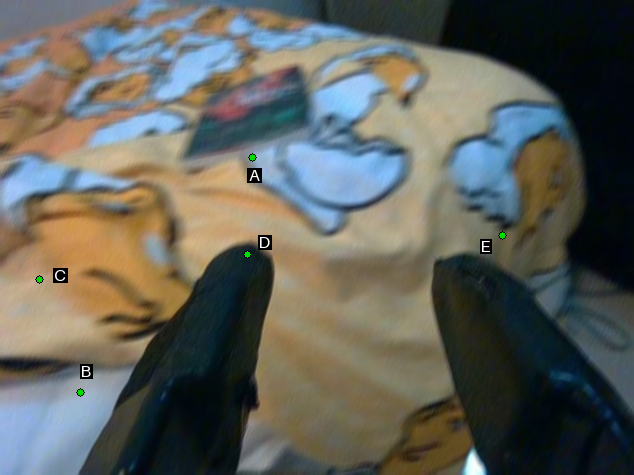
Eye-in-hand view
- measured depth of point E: 45cm
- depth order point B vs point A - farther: point A
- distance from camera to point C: 29cm
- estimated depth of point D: 10cm
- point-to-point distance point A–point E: 28cm
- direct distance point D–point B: 25cm
